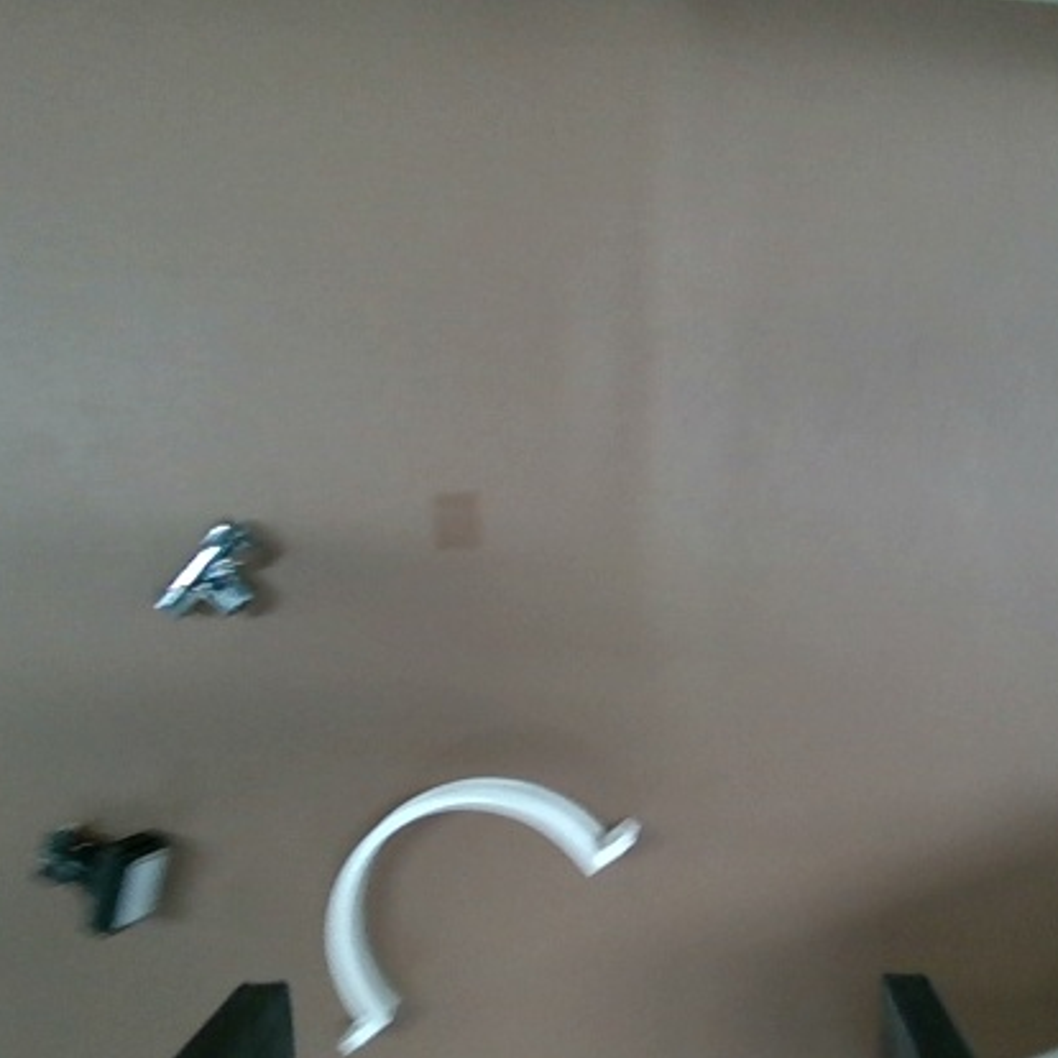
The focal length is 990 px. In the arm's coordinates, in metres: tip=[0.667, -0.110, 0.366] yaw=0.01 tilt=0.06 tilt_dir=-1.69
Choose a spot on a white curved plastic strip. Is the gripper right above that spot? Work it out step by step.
White curved plastic strip: pixel (530, 803)
Going straight down, the gripper lands at: (641, 633)
Gap right in the picture: about -0.063 m
Gap up in the picture: about -0.091 m
Picture right, in the arm's axes = (cos(yaw), sin(yaw)) = (cos(0.01), sin(0.01)) = (1.000, 0.010)
Picture up, in the arm's axes = (-sin(yaw), cos(yaw)) = (-0.010, 1.000)
Move = gap right * picture right + gap up * picture up = -0.063 * (1.000, 0.010) + (-0.091) * (-0.010, 1.000) = (-0.062, -0.092) m
New position = tip + move = (0.667, -0.110) + (-0.062, -0.092) = (0.605, -0.202) m
Length of the move = sqrt((-0.062)^2 + (-0.092)^2) = 0.111 m
Lined up (within 0.02 m)? 0.111 >= 0.02, so no
